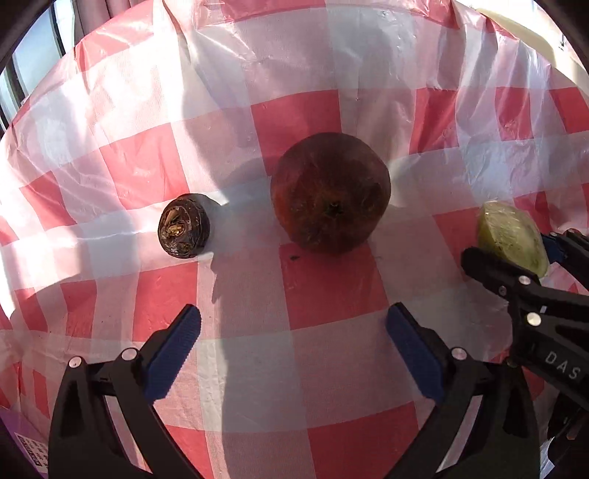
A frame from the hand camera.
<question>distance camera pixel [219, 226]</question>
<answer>0.156 meters.</answer>
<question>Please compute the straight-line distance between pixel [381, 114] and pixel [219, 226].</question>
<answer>0.137 meters.</answer>
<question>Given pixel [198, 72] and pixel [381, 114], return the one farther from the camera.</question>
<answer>Pixel [381, 114].</answer>
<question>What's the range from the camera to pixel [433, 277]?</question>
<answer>0.121 meters.</answer>
